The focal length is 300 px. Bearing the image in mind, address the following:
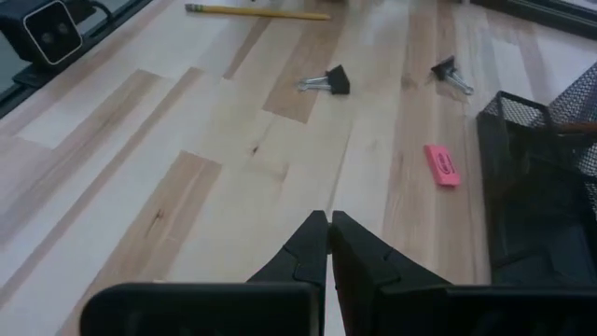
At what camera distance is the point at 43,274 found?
0.611 ft

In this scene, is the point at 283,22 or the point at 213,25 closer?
the point at 213,25

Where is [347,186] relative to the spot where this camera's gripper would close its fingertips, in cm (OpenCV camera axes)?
(3.0, -0.5, 15.3)

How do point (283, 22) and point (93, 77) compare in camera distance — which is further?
point (283, 22)

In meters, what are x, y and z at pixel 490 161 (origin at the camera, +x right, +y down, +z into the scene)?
(0.184, -0.009, 0.291)

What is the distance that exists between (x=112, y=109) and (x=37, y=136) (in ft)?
0.189

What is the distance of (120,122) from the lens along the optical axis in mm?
260

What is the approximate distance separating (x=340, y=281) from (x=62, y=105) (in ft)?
0.962

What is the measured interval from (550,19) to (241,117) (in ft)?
1.919

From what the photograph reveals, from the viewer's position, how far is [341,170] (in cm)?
27.2

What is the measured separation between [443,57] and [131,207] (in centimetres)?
41.2

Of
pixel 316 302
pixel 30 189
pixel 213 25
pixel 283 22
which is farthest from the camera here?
pixel 283 22

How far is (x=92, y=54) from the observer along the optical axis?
301mm

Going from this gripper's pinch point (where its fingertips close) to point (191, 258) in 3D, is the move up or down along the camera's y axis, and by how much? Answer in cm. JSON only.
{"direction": "down", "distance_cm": 4.2}

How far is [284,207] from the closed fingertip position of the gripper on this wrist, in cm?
13.4

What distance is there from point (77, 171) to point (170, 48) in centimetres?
16.8

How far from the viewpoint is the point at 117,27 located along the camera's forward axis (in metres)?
0.330

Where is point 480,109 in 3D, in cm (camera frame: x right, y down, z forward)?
(21.4, -7.2, 35.7)

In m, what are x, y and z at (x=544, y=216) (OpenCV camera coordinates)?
(0.218, 0.041, 0.268)

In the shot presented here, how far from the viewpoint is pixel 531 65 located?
437 mm

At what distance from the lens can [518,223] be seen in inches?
10.24

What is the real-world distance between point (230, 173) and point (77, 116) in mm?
142

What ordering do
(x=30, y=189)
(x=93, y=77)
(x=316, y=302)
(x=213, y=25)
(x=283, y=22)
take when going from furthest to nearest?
1. (x=283, y=22)
2. (x=213, y=25)
3. (x=93, y=77)
4. (x=30, y=189)
5. (x=316, y=302)

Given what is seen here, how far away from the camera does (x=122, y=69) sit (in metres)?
0.297

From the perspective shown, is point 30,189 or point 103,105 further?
point 103,105

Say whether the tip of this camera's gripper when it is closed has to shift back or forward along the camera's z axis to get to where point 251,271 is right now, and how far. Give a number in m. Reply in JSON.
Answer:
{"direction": "forward", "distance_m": 0.100}

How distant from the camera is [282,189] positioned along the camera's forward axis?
250mm
